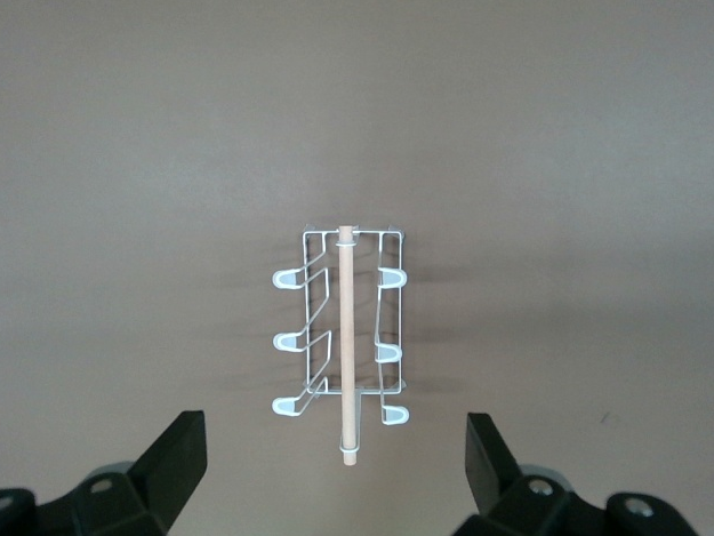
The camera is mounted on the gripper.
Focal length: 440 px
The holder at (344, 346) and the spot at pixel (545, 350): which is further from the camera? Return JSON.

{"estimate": "spot at pixel (545, 350)"}

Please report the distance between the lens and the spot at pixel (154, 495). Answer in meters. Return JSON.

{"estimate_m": 0.117}

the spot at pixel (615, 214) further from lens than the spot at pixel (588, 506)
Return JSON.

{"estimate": true}

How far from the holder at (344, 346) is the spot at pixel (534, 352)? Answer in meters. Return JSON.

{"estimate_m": 0.318}

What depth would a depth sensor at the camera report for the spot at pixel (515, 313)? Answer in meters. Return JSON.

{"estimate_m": 0.612}

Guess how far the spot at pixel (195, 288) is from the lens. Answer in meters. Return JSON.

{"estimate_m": 0.623}

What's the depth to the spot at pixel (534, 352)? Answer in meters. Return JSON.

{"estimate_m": 0.618}

